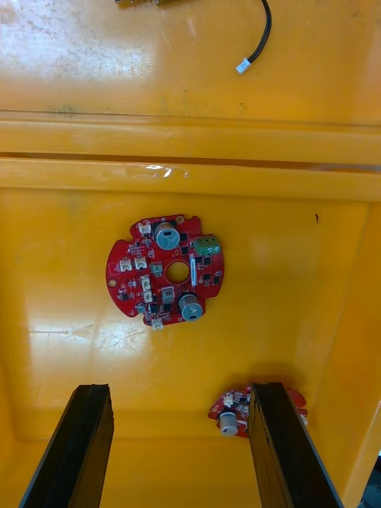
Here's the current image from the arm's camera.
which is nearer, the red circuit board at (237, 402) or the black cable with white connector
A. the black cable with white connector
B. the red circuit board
A
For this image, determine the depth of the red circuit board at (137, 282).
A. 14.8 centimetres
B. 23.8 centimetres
B
